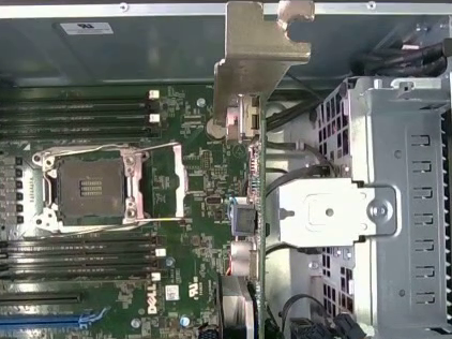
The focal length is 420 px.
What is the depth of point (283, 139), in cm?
40.0
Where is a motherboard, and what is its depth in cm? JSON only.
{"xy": [78, 238], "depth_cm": 37.1}
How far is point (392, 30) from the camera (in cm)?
26.9
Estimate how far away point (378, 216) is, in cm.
30.2
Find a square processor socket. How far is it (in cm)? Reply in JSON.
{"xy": [90, 187], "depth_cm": 37.1}
